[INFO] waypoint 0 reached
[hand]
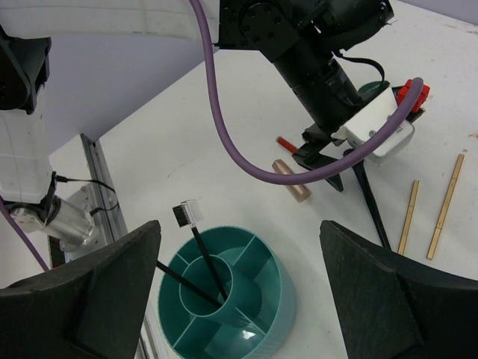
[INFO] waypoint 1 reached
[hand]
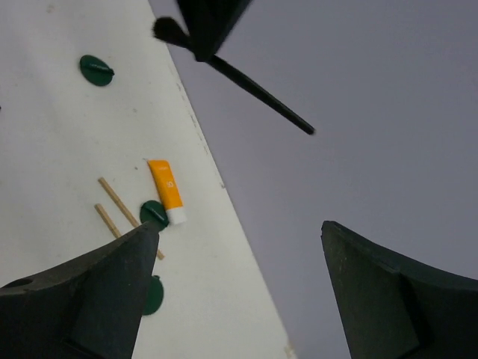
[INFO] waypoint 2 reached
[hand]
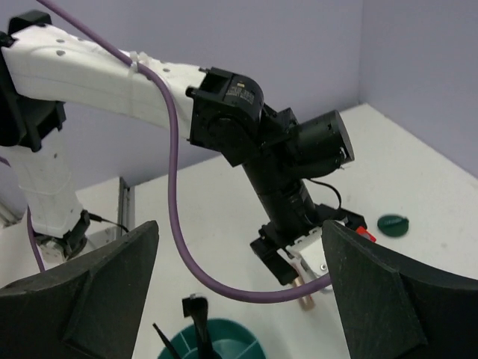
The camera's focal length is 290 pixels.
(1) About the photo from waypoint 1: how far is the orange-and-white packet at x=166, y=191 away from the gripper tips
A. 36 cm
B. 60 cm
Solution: A.
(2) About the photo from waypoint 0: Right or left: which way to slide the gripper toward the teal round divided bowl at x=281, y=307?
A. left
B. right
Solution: B.
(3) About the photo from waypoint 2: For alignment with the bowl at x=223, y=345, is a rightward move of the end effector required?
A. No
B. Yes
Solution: A.
